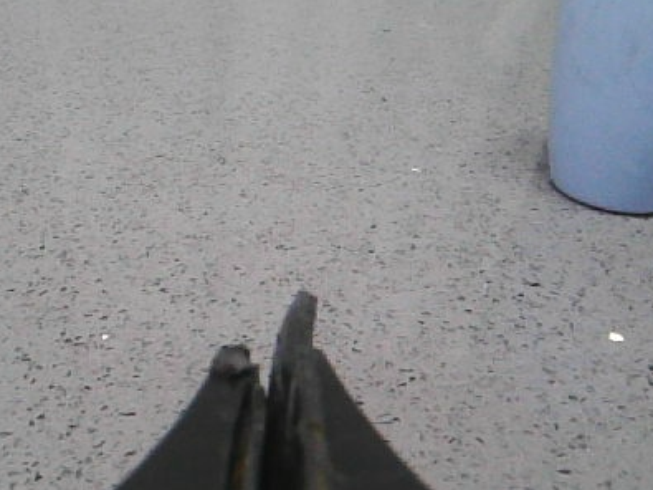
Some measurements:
d_depth(the spot at column 93, row 118, the spot at column 336, row 222): 81 millimeters.
d_depth(the spot at column 650, row 141, the spot at column 177, row 477): 241 millimeters.
d_depth(the spot at column 134, row 239, the spot at column 52, row 462): 99 millimeters.
the spot at column 538, row 404 range from camera: 233 millimeters.
direct distance the spot at column 134, row 239–the spot at column 650, row 141: 201 millimeters.
the spot at column 336, row 222 to the spot at column 538, row 404 straight line: 118 millimeters.
